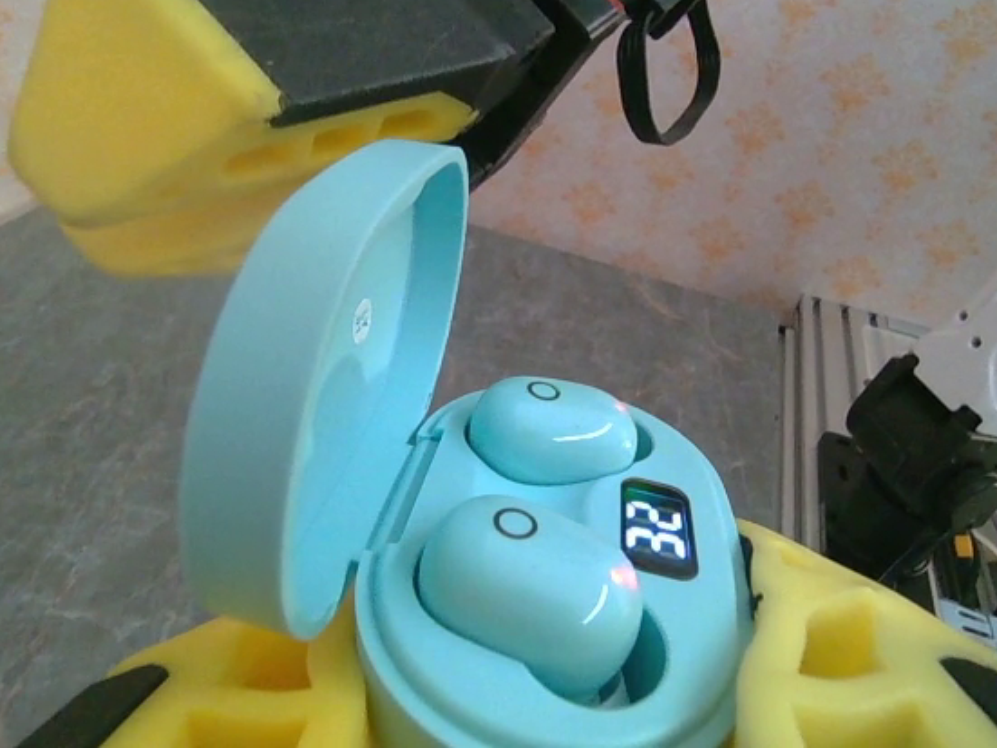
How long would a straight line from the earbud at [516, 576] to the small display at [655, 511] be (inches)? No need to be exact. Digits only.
1
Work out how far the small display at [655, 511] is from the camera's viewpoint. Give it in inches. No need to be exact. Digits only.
3
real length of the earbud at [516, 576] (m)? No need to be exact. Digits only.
0.02
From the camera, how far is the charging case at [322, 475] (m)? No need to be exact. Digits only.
0.08
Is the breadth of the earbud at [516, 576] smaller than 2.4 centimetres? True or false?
True.
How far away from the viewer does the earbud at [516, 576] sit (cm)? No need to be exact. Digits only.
6
